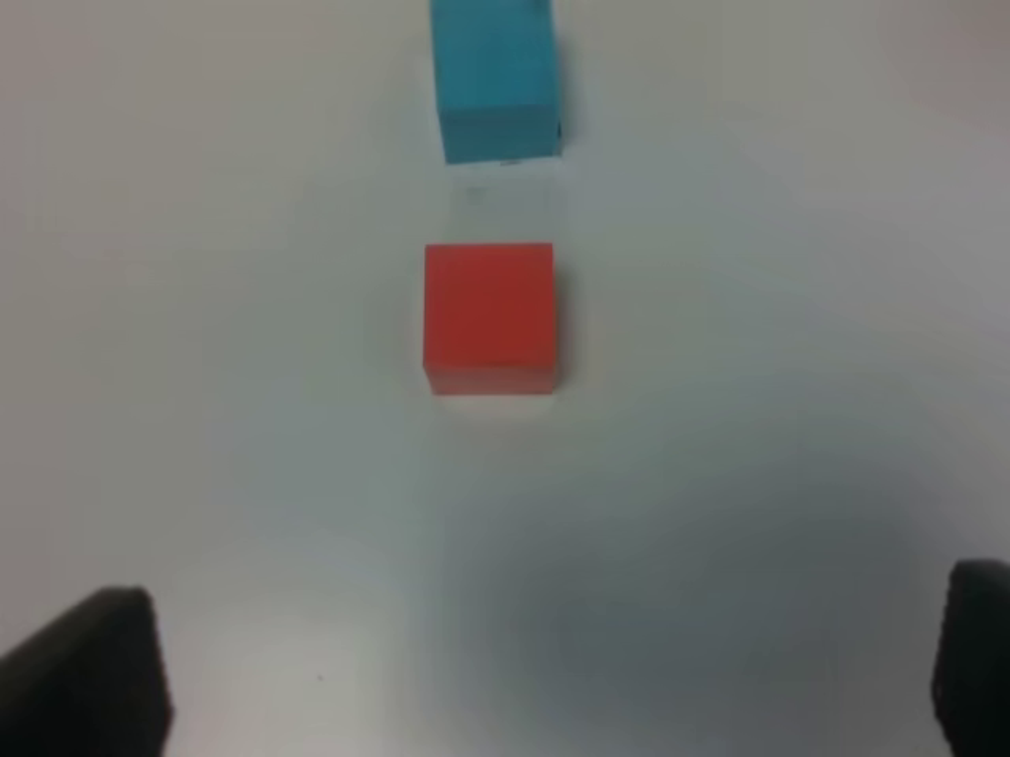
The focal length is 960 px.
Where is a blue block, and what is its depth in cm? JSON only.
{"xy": [496, 51], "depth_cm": 31.6}
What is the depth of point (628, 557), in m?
0.31
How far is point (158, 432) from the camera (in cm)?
31.8
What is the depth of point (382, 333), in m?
0.33
